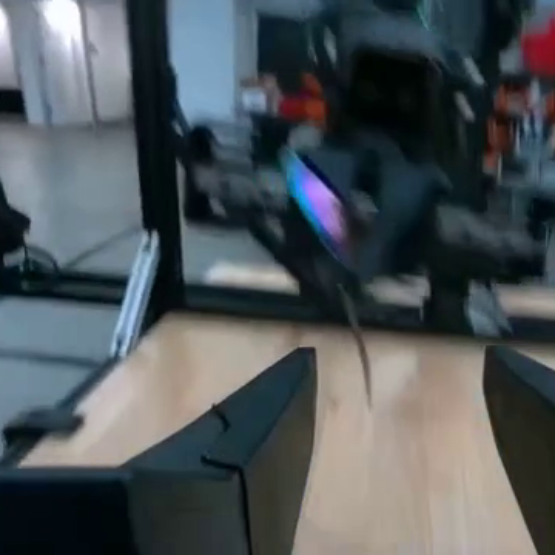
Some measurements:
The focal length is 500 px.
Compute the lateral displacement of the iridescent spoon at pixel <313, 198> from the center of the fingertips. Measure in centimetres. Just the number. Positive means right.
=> -2.7
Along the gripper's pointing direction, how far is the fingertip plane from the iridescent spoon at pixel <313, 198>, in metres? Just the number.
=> 0.123
